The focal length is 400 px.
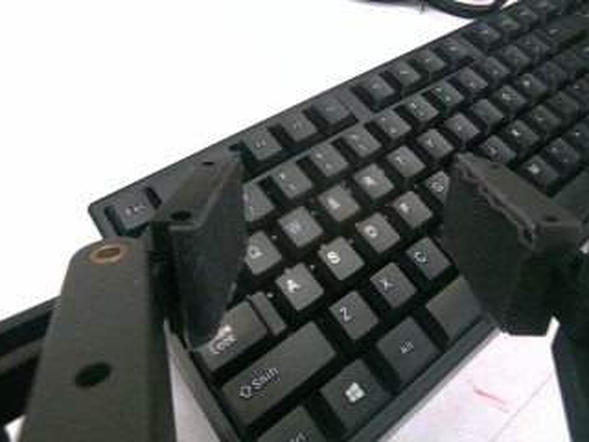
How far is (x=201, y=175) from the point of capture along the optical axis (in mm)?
96

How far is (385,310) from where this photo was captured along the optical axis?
142 mm

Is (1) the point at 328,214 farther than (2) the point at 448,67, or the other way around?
(2) the point at 448,67

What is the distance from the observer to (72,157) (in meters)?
0.186

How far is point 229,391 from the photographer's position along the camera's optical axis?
12.4 centimetres

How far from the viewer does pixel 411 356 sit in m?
0.133

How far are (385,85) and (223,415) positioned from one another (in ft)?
0.524

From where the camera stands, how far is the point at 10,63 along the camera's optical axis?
8.44 inches

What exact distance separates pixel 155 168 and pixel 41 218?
0.164 feet

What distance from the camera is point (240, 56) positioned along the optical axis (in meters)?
0.230

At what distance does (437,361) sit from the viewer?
0.450 feet

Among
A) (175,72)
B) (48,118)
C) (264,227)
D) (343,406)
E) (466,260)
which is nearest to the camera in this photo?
(466,260)

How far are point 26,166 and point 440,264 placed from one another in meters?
0.183

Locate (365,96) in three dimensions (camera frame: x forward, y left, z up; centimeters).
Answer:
(19.3, -3.5, 6.1)

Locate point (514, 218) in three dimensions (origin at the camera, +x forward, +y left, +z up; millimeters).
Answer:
(79, -45, 1)

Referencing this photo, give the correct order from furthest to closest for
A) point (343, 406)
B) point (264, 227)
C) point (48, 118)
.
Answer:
1. point (48, 118)
2. point (264, 227)
3. point (343, 406)

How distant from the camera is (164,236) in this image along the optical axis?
0.078 m

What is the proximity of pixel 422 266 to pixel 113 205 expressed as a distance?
0.389 feet

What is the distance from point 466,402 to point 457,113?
0.135 metres

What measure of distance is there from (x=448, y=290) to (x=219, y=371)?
86mm

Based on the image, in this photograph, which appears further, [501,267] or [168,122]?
[168,122]

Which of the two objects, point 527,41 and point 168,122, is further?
point 527,41

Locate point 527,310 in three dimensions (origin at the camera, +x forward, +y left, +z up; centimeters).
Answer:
(8.0, -4.9, -1.9)
